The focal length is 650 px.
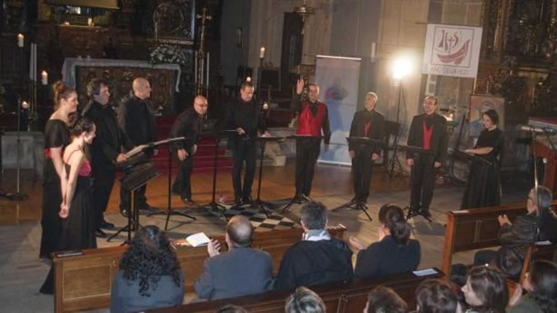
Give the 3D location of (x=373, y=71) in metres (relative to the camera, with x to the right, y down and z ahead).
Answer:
(1.75, -1.58, 12.05)

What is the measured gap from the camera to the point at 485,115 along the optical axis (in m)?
7.88

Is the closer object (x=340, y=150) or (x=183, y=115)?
(x=183, y=115)

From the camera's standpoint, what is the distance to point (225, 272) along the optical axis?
3973 millimetres

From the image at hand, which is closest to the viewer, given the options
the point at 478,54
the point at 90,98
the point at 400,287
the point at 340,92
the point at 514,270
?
the point at 400,287

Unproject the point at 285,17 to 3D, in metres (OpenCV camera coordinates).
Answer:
(0.16, -3.26, 15.27)

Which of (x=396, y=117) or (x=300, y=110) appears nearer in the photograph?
(x=300, y=110)

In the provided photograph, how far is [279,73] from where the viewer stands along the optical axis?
594 inches

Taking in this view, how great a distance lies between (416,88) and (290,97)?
464cm

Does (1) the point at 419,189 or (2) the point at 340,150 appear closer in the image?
(1) the point at 419,189

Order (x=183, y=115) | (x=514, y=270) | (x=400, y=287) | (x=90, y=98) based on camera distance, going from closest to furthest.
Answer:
(x=400, y=287) < (x=514, y=270) < (x=90, y=98) < (x=183, y=115)

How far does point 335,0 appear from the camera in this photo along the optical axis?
43.1 ft

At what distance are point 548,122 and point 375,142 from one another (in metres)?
3.17

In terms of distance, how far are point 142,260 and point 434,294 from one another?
1608 mm

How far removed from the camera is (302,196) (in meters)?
8.78

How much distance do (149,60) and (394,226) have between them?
8.73 metres

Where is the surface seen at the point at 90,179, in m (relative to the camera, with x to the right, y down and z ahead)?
(-1.69, 0.20, 5.86)

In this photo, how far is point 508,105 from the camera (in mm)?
11641

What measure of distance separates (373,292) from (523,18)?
31.3 ft

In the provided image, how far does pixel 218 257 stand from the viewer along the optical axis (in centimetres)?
399

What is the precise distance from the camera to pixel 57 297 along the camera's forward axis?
485 cm

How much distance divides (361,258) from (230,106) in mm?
4048

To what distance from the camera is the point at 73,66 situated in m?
11.5
